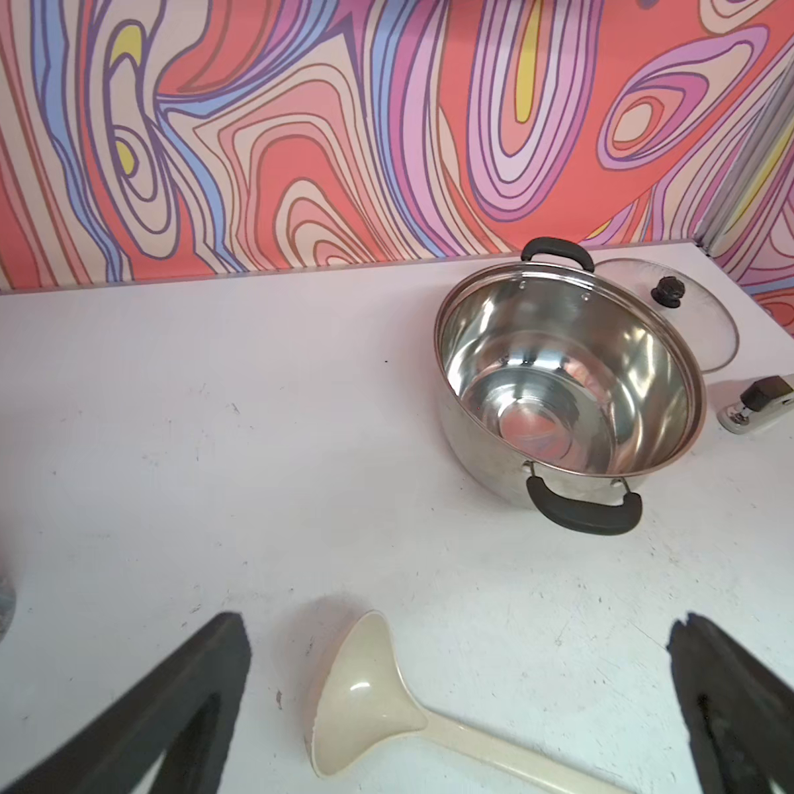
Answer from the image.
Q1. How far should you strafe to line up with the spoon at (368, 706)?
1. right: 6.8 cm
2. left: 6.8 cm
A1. 2.

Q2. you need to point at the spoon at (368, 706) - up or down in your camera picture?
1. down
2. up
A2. 1.

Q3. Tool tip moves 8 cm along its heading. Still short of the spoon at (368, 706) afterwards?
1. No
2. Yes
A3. 2.

